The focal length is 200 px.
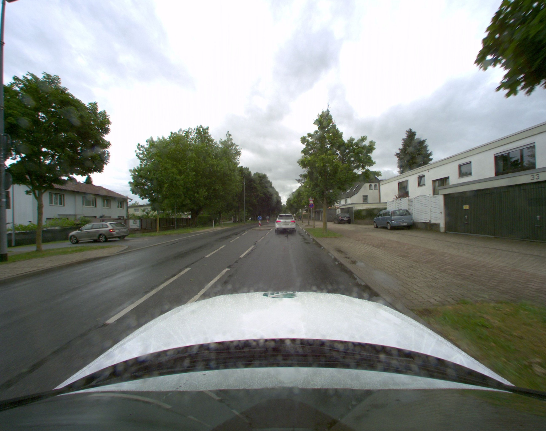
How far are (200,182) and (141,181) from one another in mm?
10738

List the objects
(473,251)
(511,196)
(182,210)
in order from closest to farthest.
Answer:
(473,251) < (511,196) < (182,210)

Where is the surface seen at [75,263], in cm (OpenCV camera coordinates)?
(-631, 152, 639)

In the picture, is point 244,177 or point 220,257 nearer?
point 220,257

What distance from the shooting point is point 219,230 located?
2034 centimetres

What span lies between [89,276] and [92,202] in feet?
118

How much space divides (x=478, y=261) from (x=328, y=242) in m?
5.71

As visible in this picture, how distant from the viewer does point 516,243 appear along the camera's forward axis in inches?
298

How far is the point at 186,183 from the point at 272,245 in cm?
1906

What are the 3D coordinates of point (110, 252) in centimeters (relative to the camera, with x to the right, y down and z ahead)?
(-684, 153, 838)

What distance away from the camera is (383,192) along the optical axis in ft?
110

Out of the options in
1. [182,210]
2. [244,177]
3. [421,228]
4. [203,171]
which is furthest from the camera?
[244,177]

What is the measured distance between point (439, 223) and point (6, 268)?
19229 millimetres

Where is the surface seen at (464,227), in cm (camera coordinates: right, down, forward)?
(1027, 71, 1118)

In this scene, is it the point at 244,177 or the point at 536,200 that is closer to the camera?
the point at 536,200

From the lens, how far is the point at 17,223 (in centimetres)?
2269

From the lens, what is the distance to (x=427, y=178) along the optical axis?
22876 millimetres

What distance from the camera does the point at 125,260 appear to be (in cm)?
683

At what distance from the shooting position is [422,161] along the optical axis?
1456 inches

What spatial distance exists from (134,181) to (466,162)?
29060mm

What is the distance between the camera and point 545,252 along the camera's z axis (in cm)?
613

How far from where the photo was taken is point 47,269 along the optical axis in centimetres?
559

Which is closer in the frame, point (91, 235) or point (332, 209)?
point (91, 235)
